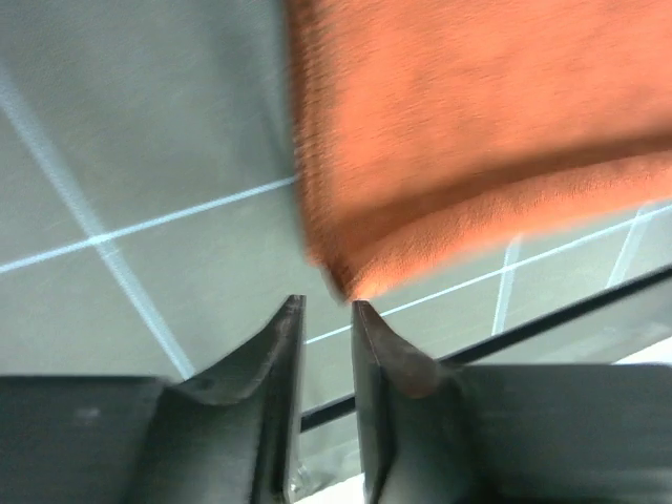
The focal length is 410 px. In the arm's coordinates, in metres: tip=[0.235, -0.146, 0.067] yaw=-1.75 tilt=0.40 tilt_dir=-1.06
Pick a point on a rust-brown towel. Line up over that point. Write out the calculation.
Rust-brown towel: pixel (463, 125)
Where the gripper would land: (290, 223)
Offset right in the picture ~ 0.079 m
Offset up in the picture ~ 0.042 m
Picture right, in the arm's axes = (cos(yaw), sin(yaw)) = (cos(-1.75), sin(-1.75)) = (-0.178, -0.984)
Picture up, in the arm's axes = (-sin(yaw), cos(yaw)) = (0.984, -0.178)
Move = offset right * picture right + offset up * picture up = 0.079 * (-0.178, -0.984) + 0.042 * (0.984, -0.178) = (0.027, -0.085) m
Target = tip + move = (0.235, -0.146) + (0.027, -0.085) = (0.262, -0.231) m
Length of the move = sqrt(0.027**2 + (-0.085)**2) = 0.089 m
Lined up before the move (within 0.02 m)? 0.089 >= 0.02, so no
